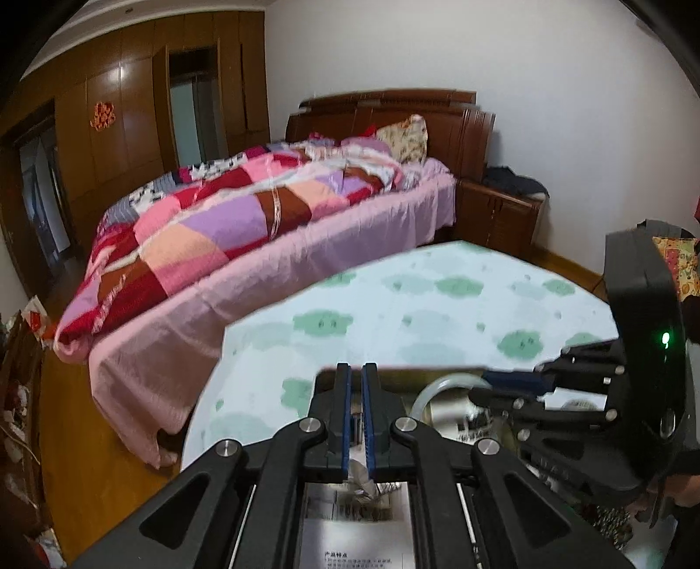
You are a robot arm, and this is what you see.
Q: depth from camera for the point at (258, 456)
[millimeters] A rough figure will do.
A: 69 millimetres
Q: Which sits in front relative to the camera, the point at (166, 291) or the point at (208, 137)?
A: The point at (166, 291)
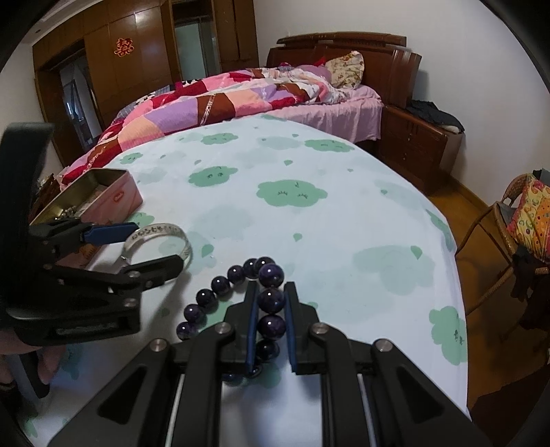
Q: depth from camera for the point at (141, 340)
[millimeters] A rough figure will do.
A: 118 millimetres
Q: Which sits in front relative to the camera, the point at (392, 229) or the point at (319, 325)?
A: The point at (319, 325)
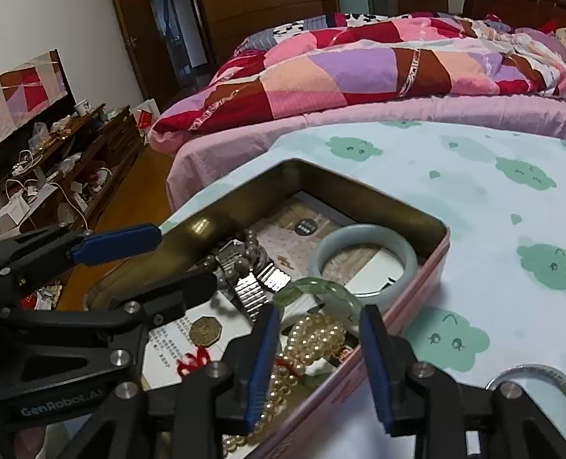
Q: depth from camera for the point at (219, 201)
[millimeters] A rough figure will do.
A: 220 millimetres
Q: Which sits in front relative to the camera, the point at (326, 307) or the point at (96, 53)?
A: The point at (326, 307)
